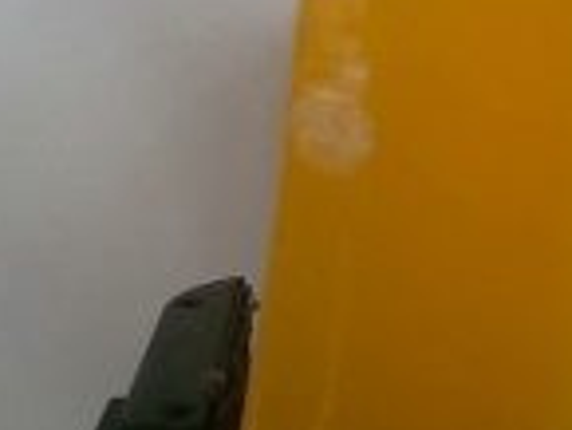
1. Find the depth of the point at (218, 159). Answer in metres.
0.125 m.
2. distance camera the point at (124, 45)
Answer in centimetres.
12.6 cm.
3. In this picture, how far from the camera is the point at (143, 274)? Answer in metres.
0.125 m.
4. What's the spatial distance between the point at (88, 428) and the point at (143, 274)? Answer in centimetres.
2.4 cm.
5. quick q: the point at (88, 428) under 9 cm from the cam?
No.
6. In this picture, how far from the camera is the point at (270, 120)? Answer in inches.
4.9 in.
